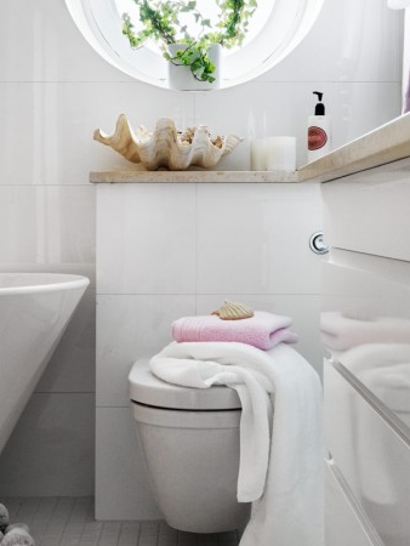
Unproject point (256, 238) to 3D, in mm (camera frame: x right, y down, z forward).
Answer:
(144, -97, 2227)

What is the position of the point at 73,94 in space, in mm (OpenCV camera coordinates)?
(-394, -536, 2340)

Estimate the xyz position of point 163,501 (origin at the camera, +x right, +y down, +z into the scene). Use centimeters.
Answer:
(-10, 51, 185)

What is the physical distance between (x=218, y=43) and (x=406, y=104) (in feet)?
2.13

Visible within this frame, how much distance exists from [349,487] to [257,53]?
1.74m

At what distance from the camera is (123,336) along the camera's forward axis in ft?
7.27

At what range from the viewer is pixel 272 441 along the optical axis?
1712 millimetres

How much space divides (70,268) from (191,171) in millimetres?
482

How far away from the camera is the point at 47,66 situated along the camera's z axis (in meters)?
2.34

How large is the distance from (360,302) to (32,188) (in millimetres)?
1494

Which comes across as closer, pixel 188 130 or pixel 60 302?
pixel 60 302

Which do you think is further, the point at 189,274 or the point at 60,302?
the point at 189,274

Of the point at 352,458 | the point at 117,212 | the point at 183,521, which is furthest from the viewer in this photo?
the point at 117,212

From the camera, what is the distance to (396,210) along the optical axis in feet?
2.98

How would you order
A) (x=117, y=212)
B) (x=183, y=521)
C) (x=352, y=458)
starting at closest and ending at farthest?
(x=352, y=458) < (x=183, y=521) < (x=117, y=212)

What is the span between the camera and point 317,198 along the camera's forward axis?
222 cm

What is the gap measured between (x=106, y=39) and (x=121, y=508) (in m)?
1.48

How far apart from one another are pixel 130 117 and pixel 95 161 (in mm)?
171

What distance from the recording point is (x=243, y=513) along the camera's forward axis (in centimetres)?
183

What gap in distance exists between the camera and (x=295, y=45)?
94.2 inches

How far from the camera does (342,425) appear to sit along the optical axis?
49.3 inches

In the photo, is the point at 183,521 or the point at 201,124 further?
the point at 201,124

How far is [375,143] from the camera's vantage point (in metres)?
0.85
